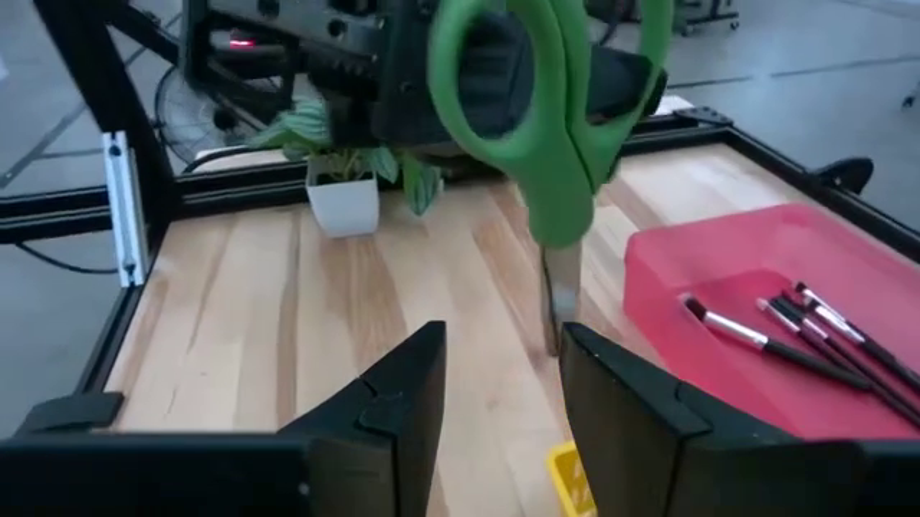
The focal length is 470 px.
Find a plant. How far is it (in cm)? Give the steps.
Pixel: (298, 135)
Edges: (276, 118), (439, 186)
Span in the image = √((439 − 276)² + (186 − 118)²) = 177 px
Actual span ≈ 16.5 cm
Distance from the camera = focal length × actual span / span in the image = 470 × 16.5 / 177 = 43.8 cm
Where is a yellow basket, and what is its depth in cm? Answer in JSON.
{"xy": [564, 461], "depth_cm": 24.9}
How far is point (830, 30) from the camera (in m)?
4.11
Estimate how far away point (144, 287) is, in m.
0.44
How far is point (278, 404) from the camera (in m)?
0.34
